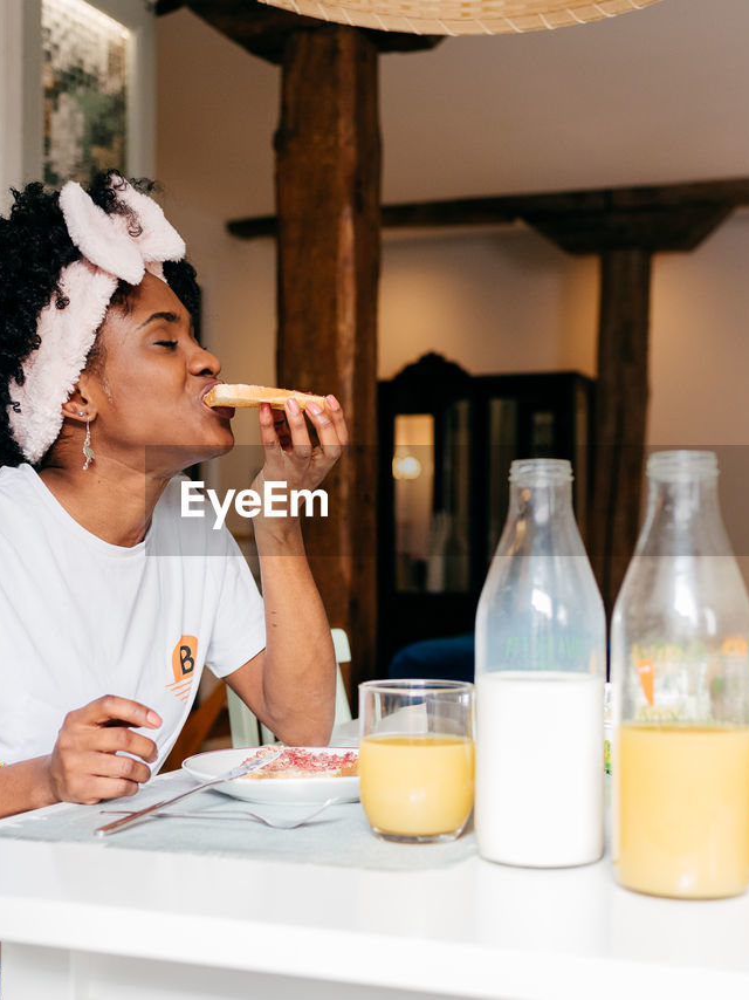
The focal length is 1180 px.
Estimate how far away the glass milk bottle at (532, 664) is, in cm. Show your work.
Edge pixels: (539, 458), (539, 867)
Actual size parallel to the image plane ≈ 26.8 cm
Apparent size = 867 - 458 = 409 px
Depth = focal length × actual size / apparent size = 1180 × 26.8 / 409 = 77.3 cm
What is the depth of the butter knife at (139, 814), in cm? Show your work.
Edge pixels: (99, 835), (286, 748)
Actual size parallel to the image plane ≈ 17.0 cm
Apparent size = √((286 - 99)² + (835 - 748)²) = 206 px
Depth = focal length × actual size / apparent size = 1180 × 17.0 / 206 = 97.4 cm
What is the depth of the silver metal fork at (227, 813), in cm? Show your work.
Edge pixels: (96, 833), (357, 799)
Actual size parallel to the image plane ≈ 20.4 cm
Apparent size = √((357 - 96)² + (833 - 799)²) = 263 px
Depth = focal length × actual size / apparent size = 1180 × 20.4 / 263 = 91.5 cm
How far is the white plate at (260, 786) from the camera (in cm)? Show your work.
Edge pixels: (193, 777), (357, 777)
Actual size parallel to the image plane ≈ 13.4 cm
Apparent size = 357 - 193 = 164 px
Depth = focal length × actual size / apparent size = 1180 × 13.4 / 164 = 96.4 cm
